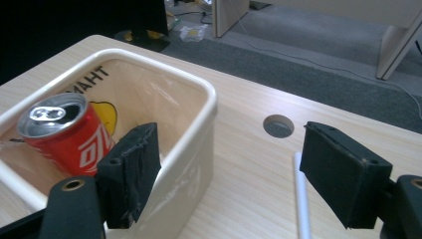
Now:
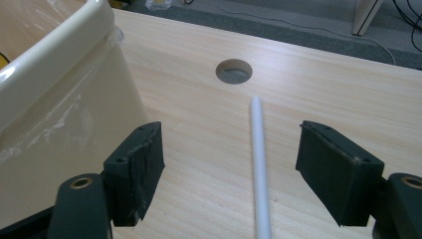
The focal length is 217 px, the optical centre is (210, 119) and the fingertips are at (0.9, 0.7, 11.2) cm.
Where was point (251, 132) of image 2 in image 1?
[295, 183]
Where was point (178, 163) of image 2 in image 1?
[236, 203]
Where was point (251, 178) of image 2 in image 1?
[295, 223]
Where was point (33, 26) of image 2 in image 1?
[142, 90]
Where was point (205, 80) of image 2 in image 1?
[254, 131]
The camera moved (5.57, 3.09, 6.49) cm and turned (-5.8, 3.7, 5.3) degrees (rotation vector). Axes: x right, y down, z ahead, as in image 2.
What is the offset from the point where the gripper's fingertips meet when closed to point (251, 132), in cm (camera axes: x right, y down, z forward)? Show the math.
Same point in image 1: (295, 183)
Lens distortion: small
With the camera's turn undone = (295, 183) rotated by (5.8, -3.7, -5.3) degrees = (282, 152)
Disparity in x = 282 - 251 = 31 px
Pixels from centre = 282 - 210 = 72 px
Depth = (focal length × move right - pixels from centre × move ahead) / disparity = (217 × 5.57 - 72 × 6.49) / 31 = (1208.69 - 467.28) / 31 = 741.41 / 31 = 23.9 cm
Right of the camera = (x - centre x) × depth / focal length = (251 - 210) × 23.9 / 217 = 4.5 cm
Down from the camera = (y - centre y) × depth / focal length = (132 - 119) × 23.9 / 217 = 1.4 cm
From the fingertips = (right, down, depth) - fingertips = (4.5, 1.4, 23.9) - (0.9, 0.7, 11.2) = (3.6, 0.7, 12.7) cm
Between the fingers? no
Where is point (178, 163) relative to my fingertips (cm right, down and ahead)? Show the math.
Same point in image 1: (236, 203)
Lens distortion: small
With the camera's turn undone = (236, 203) rotated by (5.8, -3.7, -5.3) degrees = (228, 176)
Disparity in x = 228 - 178 = 50 px
Pixels from centre = 228 - 210 = 18 px
Depth = (focal length × move right - pixels from centre × move ahead) / disparity = (217 × 5.57 - 18 × 6.49) / 50 = (1208.69 - 116.82) / 50 = 1091.87 / 50 = 21.8 cm
Right of the camera = (x - centre x) × depth / focal length = (178 - 210) × 21.8 / 217 = -3.2 cm
Down from the camera = (y - centre y) × depth / focal length = (163 - 119) × 21.8 / 217 = 4.4 cm
From the fingertips = (right, down, depth) - fingertips = (-3.2, 4.4, 21.8) - (0.9, 0.7, 11.2) = (-4.1, 3.7, 10.6) cm
Between the fingers? no
